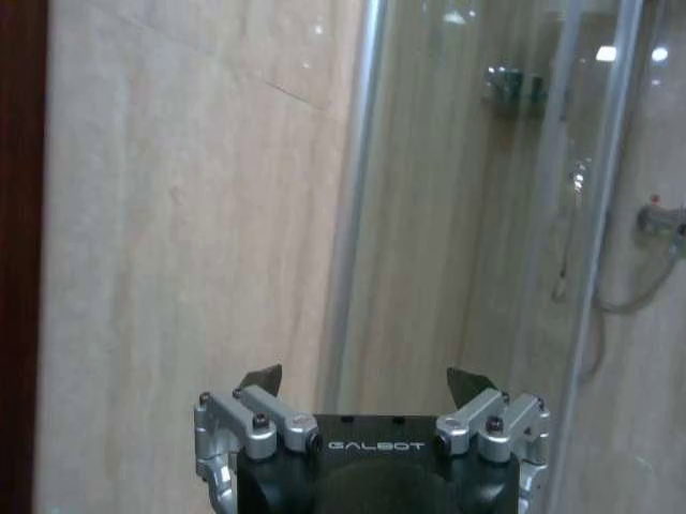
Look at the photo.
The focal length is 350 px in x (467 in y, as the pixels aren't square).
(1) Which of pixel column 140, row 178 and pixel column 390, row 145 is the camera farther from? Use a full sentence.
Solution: Of pixel column 140, row 178 and pixel column 390, row 145, the camera is farther from pixel column 390, row 145.
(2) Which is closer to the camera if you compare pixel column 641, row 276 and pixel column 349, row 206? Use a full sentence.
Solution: Out of pixel column 641, row 276 and pixel column 349, row 206, closest to the camera is pixel column 349, row 206.
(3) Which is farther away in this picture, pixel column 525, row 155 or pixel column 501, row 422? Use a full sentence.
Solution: For pixel column 525, row 155 versus pixel column 501, row 422, the deeper object is pixel column 525, row 155.
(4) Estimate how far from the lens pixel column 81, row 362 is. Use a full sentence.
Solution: The estimated depth of pixel column 81, row 362 from the camera is 45.8 cm.
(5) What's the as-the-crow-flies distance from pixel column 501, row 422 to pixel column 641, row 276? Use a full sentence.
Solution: A straight line from pixel column 501, row 422 to pixel column 641, row 276 would be 131.2 cm long.
